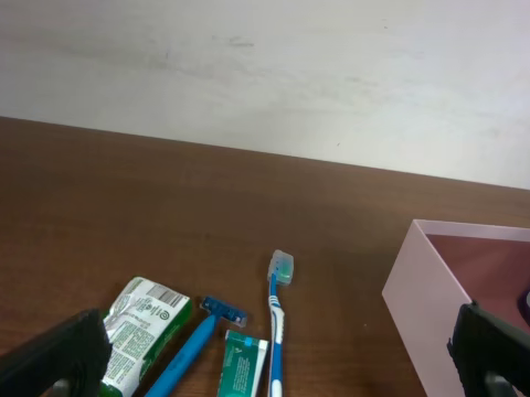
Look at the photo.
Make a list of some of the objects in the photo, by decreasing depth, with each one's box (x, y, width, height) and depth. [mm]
blue toothbrush: [268, 250, 26, 147], 354 mm
blue razor: [146, 297, 101, 100], 300 mm
green toothpaste tube: [218, 330, 50, 67], 264 mm
green toothpaste tube: [98, 277, 94, 120], 256 mm

